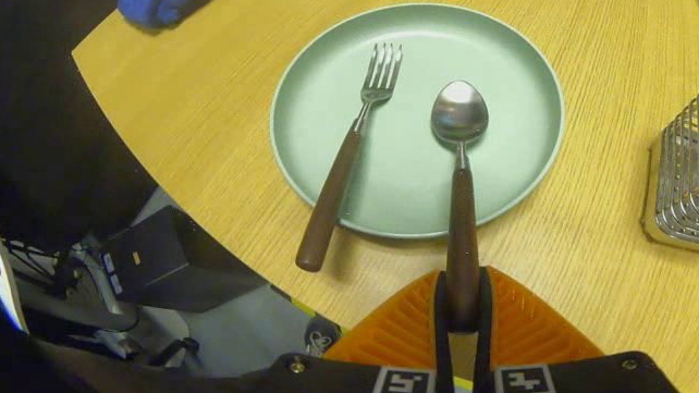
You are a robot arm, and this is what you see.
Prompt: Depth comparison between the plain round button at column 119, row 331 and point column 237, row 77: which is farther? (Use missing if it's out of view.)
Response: missing

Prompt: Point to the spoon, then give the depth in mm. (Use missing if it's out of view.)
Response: column 461, row 163, 206 mm

